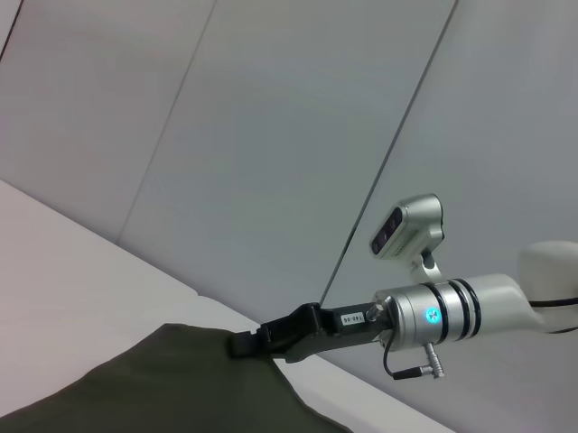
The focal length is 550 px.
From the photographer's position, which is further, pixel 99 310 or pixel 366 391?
pixel 366 391

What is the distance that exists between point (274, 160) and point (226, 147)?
8.9 centimetres

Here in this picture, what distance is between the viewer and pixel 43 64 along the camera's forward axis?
1.044 metres

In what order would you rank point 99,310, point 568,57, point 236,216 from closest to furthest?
point 99,310, point 568,57, point 236,216

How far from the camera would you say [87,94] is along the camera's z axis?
39.98 inches

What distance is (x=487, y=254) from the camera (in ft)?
2.599

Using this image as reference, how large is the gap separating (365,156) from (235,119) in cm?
23.1

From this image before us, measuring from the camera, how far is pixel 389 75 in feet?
2.792

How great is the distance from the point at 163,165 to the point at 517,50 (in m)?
0.589

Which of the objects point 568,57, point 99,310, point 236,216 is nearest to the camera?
point 99,310

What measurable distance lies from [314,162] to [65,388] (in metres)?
0.536

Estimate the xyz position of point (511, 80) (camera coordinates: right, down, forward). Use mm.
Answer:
(328, -200, 797)

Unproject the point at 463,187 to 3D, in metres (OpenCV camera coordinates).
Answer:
(0.264, -0.048, 0.808)

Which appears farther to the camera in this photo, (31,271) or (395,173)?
(395,173)

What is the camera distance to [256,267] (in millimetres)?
897

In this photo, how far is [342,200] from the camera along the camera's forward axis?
86.1 cm

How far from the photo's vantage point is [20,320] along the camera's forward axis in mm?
542

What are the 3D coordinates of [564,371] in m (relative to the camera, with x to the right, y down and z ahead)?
(0.379, 0.204, 0.749)

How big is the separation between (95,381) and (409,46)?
2.142ft

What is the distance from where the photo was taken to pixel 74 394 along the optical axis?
44.1cm

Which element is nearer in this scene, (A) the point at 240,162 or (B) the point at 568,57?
(B) the point at 568,57

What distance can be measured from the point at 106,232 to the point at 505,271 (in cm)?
66.6

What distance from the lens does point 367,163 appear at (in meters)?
0.854
